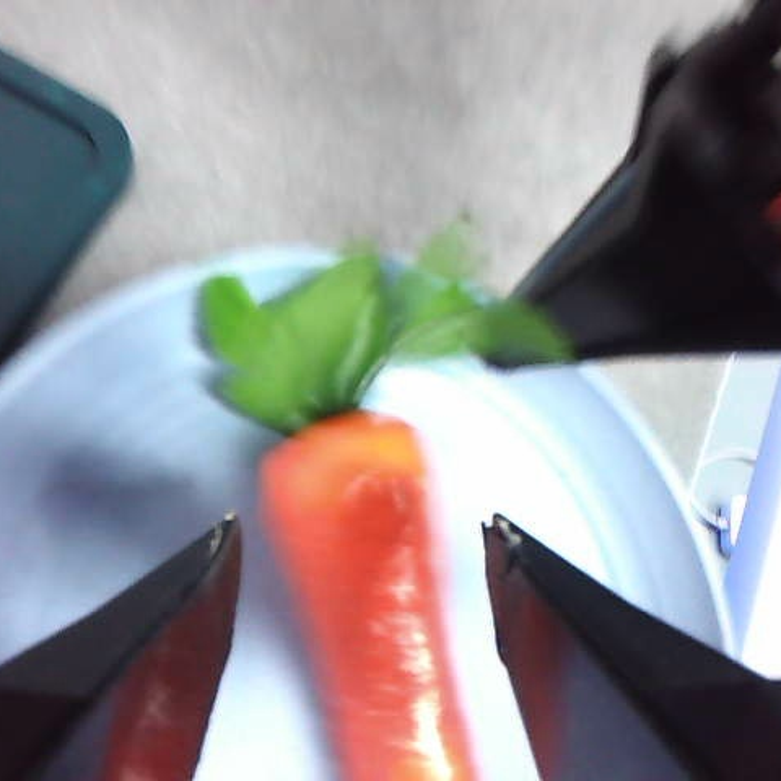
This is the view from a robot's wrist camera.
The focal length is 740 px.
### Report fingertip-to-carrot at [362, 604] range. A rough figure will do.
2 cm

